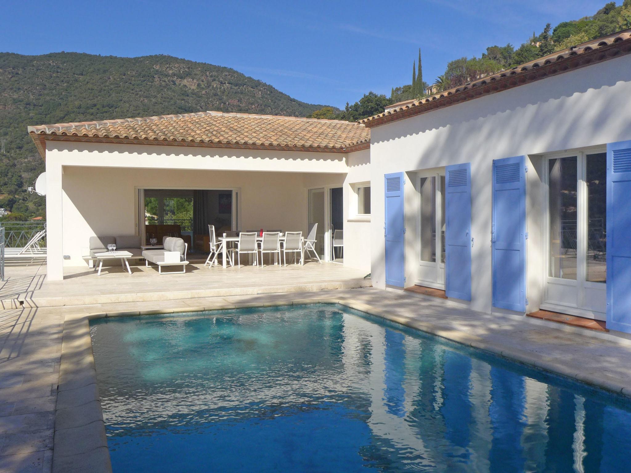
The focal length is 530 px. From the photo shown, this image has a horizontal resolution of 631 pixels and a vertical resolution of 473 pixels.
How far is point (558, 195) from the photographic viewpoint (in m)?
6.77

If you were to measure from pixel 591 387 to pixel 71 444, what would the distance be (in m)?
4.12

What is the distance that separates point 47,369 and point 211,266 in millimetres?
8504

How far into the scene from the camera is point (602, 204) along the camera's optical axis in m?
6.12

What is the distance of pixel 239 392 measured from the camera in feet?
16.1

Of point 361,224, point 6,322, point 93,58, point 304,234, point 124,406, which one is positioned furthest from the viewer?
point 93,58

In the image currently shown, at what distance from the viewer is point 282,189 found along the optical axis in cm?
1636

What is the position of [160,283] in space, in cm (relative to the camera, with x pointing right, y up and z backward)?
(-302, -91, -1041)

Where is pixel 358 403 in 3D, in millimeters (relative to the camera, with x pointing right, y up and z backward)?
(371, -1452, -4621)

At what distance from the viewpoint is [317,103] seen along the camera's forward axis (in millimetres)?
48406

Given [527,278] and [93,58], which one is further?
[93,58]

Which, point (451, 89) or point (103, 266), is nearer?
point (451, 89)

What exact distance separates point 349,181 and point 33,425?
10.6 metres

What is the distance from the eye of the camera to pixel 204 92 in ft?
126

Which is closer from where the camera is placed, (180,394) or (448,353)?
(180,394)

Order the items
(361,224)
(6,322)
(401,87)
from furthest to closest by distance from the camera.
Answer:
(401,87) > (361,224) > (6,322)

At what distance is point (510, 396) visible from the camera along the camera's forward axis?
4.70 m

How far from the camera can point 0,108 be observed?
33.3 metres

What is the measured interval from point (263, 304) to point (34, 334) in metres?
3.40

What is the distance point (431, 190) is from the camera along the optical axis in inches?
363

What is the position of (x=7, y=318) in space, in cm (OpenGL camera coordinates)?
(-439, -116, -758)

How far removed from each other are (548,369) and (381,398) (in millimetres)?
1644

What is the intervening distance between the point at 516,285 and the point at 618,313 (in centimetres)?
144
